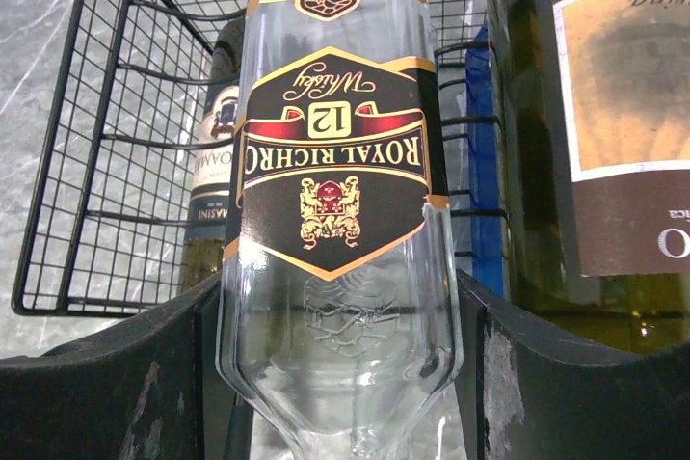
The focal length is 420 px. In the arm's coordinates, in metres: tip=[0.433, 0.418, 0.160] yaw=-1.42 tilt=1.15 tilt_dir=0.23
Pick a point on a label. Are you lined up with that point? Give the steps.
Label: pixel (338, 175)
Where the gripper would land if lowered vertically: (349, 279)
Gap right in the image ≈ 0.006 m (as if seen from straight overhead; perspective puts the point's pixel left of the landing spot)
Gap up in the image ≈ 0.021 m
Image right, in the arm's axes = (cos(yaw), sin(yaw)) = (cos(-1.42), sin(-1.42)) = (0.150, -0.989)
Image up, in the arm's axes = (-sin(yaw), cos(yaw)) = (0.989, 0.150)
Move = gap right · image right + gap up · image up = 0.006 · (0.150, -0.989) + 0.021 · (0.989, 0.150) = (0.022, -0.003) m
New position = tip + move = (0.433, 0.418) + (0.022, -0.003) = (0.455, 0.415) m
Distance to move = √(0.022² + (-0.003)²) = 0.022 m
Lined up (within 0.02 m)? 0.022 ≥ 0.02, so no
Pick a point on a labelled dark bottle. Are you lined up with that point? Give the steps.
Labelled dark bottle: pixel (202, 252)
Where the gripper would land if lowered vertically: (349, 279)
Gap right in the image ≈ -0.101 m
Gap up in the image ≈ 0.027 m
Image right, in the arm's axes = (cos(yaw), sin(yaw)) = (cos(-1.42), sin(-1.42)) = (0.150, -0.989)
Image up, in the arm's axes = (-sin(yaw), cos(yaw)) = (0.989, 0.150)
Move = gap right · image right + gap up · image up = -0.101 · (0.150, -0.989) + 0.027 · (0.989, 0.150) = (0.012, 0.104) m
New position = tip + move = (0.433, 0.418) + (0.012, 0.104) = (0.445, 0.522) m
Distance to move = √(0.012² + 0.104²) = 0.105 m
Lined up (within 0.02 m)? 0.105 ≥ 0.02, so no
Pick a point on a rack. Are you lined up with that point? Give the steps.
Rack: pixel (100, 255)
Where the gripper would land if lowered vertically: (349, 279)
Gap right in the image ≈ -0.240 m
Gap up in the image ≈ 0.047 m
Image right, in the arm's axes = (cos(yaw), sin(yaw)) = (cos(-1.42), sin(-1.42)) = (0.150, -0.989)
Image up, in the arm's axes = (-sin(yaw), cos(yaw)) = (0.989, 0.150)
Move = gap right · image right + gap up · image up = -0.240 · (0.150, -0.989) + 0.047 · (0.989, 0.150) = (0.010, 0.244) m
New position = tip + move = (0.433, 0.418) + (0.010, 0.244) = (0.443, 0.662) m
Distance to move = √(0.010² + 0.244²) = 0.244 m
Lined up (within 0.02 m)? 0.244 ≥ 0.02, so no
